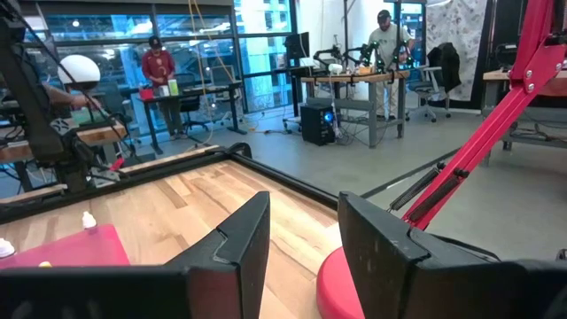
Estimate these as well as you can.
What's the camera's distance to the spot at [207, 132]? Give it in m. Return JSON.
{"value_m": 4.44}
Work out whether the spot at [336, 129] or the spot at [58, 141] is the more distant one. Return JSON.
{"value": "spot at [336, 129]"}
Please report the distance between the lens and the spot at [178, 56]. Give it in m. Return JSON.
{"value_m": 4.24}
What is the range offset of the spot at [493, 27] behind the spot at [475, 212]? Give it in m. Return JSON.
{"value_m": 1.70}
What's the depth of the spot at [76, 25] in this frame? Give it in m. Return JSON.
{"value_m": 3.79}
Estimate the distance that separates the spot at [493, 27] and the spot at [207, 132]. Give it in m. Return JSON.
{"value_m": 4.08}
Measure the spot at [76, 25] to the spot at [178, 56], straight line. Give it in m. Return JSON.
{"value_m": 1.31}
